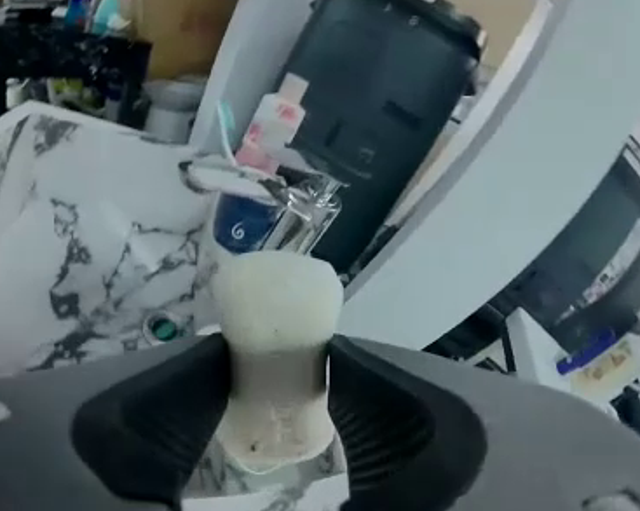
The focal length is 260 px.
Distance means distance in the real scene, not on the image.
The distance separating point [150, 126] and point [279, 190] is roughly 1266 millimetres.
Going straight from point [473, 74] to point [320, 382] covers 874 millimetres.
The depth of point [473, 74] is 612 millimetres.
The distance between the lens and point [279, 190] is 204 millimetres.
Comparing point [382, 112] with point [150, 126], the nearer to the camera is point [382, 112].
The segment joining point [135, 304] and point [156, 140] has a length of 245 millimetres.
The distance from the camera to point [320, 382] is 115 millimetres.
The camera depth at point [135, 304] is 320 millimetres.
